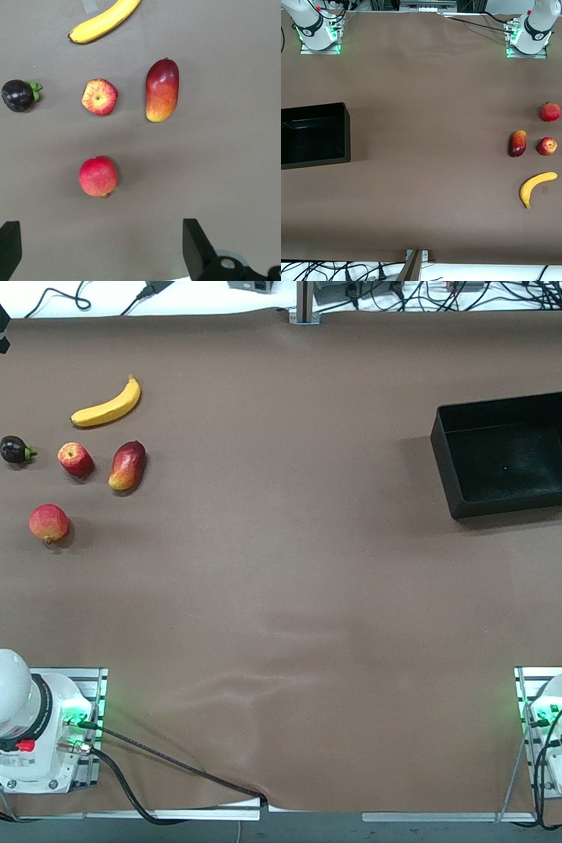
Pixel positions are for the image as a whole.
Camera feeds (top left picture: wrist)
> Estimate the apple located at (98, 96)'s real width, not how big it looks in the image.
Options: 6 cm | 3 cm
6 cm
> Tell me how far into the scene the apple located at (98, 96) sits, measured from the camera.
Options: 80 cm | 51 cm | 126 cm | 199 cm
51 cm
